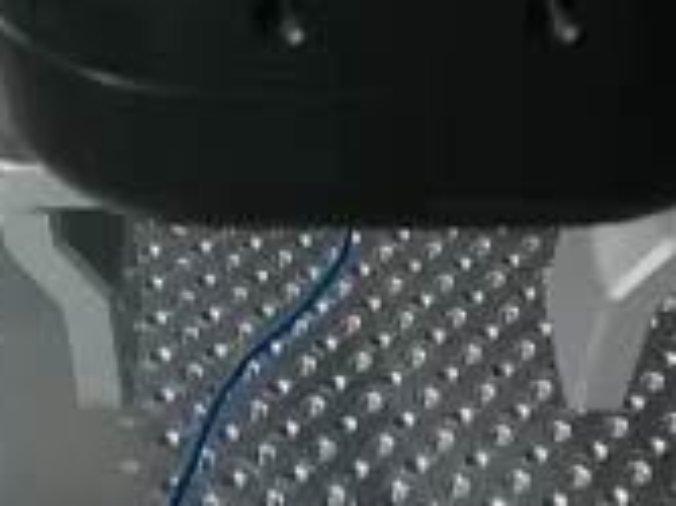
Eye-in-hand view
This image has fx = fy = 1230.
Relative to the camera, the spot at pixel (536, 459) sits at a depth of 40.9 cm.
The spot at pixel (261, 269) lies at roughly 47.2 cm from the camera.
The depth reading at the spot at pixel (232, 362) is 42.8 cm.
